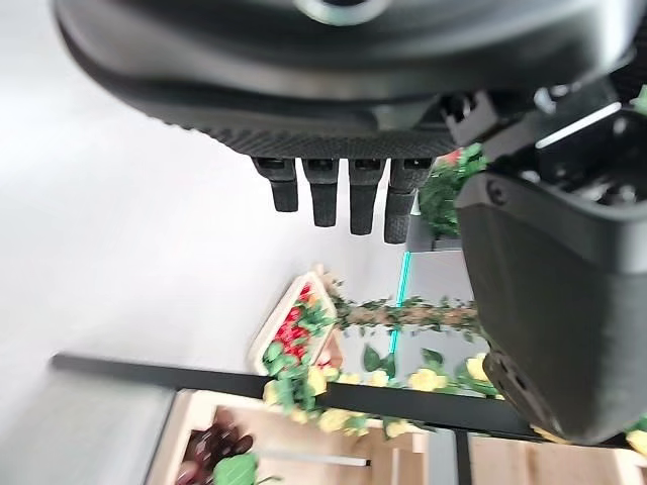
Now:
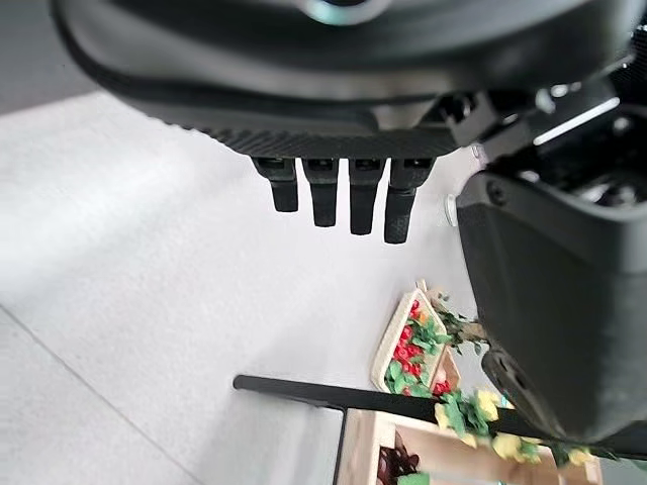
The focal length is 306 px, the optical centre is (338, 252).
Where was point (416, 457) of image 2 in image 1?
[249, 437]
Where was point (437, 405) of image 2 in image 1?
[268, 383]
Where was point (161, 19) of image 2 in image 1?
on the gripper
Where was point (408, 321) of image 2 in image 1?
[296, 304]
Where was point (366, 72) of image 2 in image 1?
on the gripper
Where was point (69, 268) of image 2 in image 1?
out of view
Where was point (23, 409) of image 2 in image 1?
out of view
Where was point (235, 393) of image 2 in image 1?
[53, 376]
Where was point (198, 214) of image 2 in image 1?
[14, 148]
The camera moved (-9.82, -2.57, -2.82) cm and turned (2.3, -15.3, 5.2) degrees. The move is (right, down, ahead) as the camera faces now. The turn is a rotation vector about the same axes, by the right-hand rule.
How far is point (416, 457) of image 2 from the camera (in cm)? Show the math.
Match in image 1: (249, 437)
Lens distortion: small
With the camera's turn undone = (249, 437) rotated by (-2.3, 15.3, -5.2) degrees = (349, 451)
Shift in x = 349 - 416 = -67 px
Pixels from centre = 349 - 338 = 11 px
Depth = (focal length * move right - pixels from centre * move ahead) / shift = (306 * (-9.82) - 11 * (-2.82)) / (-67) = (-3004.92 - (-31.02)) / (-67) = -2973.9 / (-67) = 44.4 cm
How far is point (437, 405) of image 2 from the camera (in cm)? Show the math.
Match in image 1: (268, 383)
Lens distortion: small
With the camera's turn undone = (268, 383) rotated by (-2.3, 15.3, -5.2) degrees = (363, 397)
Shift in x = 363 - 437 = -74 px
Pixels from centre = 363 - 338 = 25 px
Depth = (focal length * move right - pixels from centre * move ahead) / shift = (306 * (-9.82) - 25 * (-2.82)) / (-74) = (-3004.92 - (-70.5)) / (-74) = -2934.42 / (-74) = 39.7 cm
